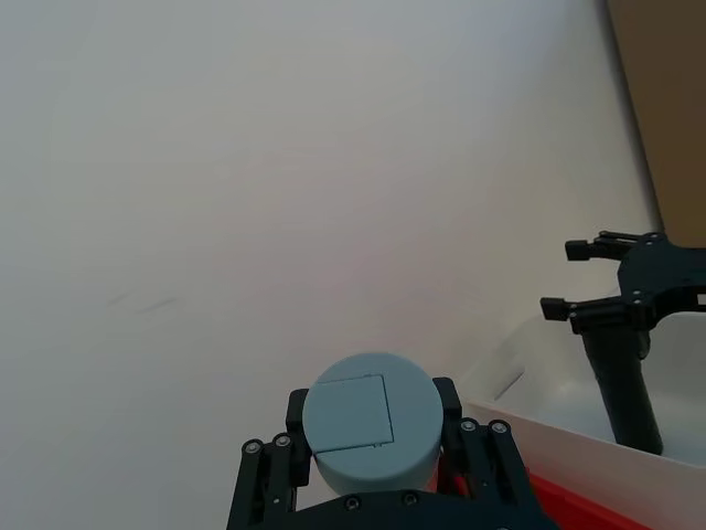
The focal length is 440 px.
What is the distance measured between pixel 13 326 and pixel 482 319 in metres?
0.541

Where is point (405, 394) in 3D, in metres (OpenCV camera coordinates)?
(0.019, 0.051, 0.162)

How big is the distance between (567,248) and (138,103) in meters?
0.424

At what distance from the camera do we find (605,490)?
37.7 centimetres

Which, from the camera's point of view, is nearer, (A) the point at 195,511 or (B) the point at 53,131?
(B) the point at 53,131

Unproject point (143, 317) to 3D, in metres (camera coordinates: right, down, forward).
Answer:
(-0.201, 0.056, 0.412)

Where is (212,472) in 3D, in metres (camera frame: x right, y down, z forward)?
(-0.144, 0.216, 0.437)

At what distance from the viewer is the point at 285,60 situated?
48.7 cm

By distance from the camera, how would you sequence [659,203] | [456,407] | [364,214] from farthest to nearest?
[659,203]
[364,214]
[456,407]

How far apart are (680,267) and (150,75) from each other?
47.9cm

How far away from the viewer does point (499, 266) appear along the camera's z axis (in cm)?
64.6

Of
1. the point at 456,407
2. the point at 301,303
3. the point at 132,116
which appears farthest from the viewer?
the point at 301,303

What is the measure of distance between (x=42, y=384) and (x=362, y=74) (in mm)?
467

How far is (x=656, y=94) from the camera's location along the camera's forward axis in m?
0.764

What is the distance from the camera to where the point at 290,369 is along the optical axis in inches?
18.98

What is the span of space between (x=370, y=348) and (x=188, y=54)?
38.0 cm

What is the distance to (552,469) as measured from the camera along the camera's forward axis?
16.24 inches

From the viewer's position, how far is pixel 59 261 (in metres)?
0.380

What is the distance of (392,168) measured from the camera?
1.826ft

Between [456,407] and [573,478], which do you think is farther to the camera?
[573,478]

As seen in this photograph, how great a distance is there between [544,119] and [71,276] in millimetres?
692

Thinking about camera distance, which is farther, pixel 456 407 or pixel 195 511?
pixel 195 511

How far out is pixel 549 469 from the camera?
414 millimetres
